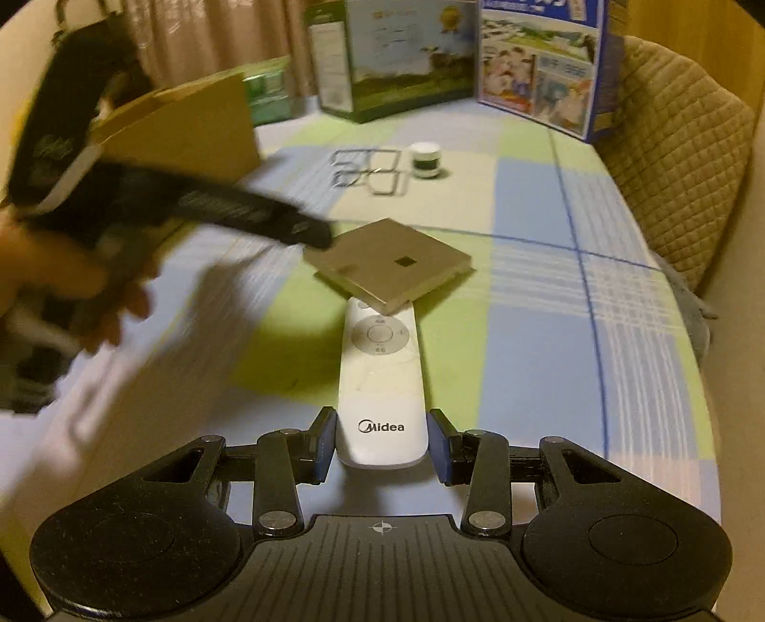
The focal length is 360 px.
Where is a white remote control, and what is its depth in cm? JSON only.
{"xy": [381, 400], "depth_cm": 14.5}
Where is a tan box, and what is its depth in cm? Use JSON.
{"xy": [386, 264], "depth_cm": 23.0}
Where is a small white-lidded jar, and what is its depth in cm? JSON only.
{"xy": [426, 154], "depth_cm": 32.2}
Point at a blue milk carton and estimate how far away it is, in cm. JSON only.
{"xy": [551, 57], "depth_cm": 36.6}
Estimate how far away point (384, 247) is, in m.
0.247
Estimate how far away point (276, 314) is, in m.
0.237
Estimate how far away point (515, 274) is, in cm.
24.7
